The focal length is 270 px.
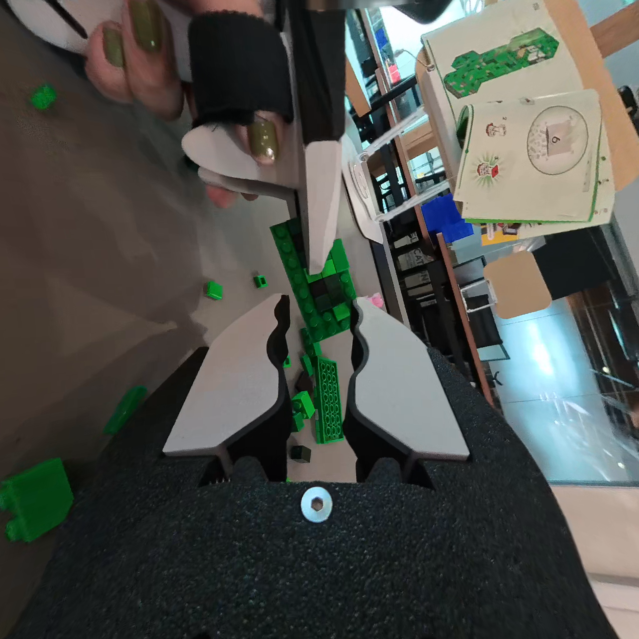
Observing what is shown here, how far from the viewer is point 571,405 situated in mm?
3006

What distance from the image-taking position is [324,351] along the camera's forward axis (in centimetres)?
23.9

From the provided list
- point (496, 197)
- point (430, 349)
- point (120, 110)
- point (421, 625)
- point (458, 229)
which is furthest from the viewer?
point (458, 229)

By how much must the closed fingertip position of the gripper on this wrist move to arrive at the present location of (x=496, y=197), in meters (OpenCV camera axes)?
(0.241, -0.157, 0.222)

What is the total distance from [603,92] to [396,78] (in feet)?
11.010

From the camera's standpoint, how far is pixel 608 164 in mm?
362

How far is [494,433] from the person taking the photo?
6.6cm

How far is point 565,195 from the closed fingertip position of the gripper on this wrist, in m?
0.435

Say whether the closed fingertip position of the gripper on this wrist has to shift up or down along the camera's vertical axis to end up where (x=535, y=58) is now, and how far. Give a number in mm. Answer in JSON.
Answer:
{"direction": "up", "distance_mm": 378}

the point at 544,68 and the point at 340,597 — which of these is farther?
the point at 544,68

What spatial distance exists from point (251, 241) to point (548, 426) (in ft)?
13.686

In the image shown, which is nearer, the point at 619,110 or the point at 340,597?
the point at 340,597

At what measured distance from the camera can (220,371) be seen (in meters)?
0.083

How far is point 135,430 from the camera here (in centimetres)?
6.6

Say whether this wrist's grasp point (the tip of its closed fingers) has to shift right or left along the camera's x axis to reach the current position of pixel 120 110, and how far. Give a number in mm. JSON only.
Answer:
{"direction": "left", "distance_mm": 95}

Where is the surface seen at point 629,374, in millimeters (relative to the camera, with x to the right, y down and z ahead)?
(3236, 571, 2796)

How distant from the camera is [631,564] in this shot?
2767 millimetres

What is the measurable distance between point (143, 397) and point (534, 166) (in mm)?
500

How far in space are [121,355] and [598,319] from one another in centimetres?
417.7

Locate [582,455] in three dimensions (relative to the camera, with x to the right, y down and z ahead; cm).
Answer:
(290.6, 150.0, 296.5)

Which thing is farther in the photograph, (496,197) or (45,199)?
(496,197)

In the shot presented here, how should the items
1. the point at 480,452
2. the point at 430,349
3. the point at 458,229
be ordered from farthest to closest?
the point at 458,229
the point at 430,349
the point at 480,452

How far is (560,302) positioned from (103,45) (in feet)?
13.402

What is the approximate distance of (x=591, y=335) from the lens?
2.929m

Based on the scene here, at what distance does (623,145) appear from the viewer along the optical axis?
0.365 meters

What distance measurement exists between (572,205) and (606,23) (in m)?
2.941

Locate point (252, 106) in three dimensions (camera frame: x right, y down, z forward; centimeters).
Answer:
(-2.3, -7.2, 9.0)
